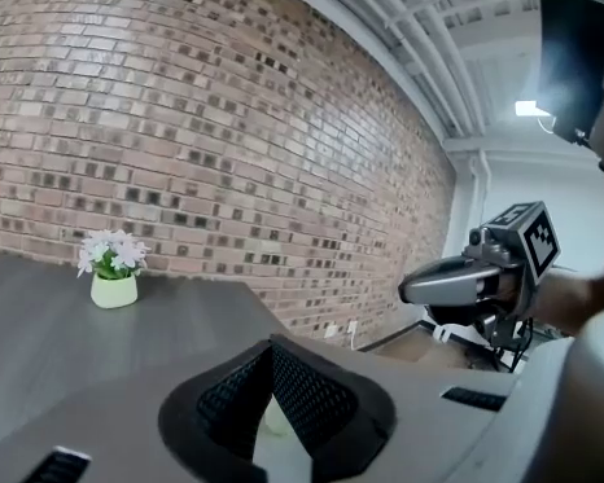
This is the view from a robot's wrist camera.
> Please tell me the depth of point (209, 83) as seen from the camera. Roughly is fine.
About 57 centimeters from the camera.
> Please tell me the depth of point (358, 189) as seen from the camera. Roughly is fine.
About 118 centimeters from the camera.
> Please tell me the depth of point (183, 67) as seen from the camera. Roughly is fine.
About 49 centimeters from the camera.
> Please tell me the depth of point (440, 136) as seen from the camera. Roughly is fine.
About 193 centimeters from the camera.
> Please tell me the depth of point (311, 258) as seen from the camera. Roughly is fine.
About 106 centimeters from the camera.
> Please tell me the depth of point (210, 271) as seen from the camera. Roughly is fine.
About 74 centimeters from the camera.
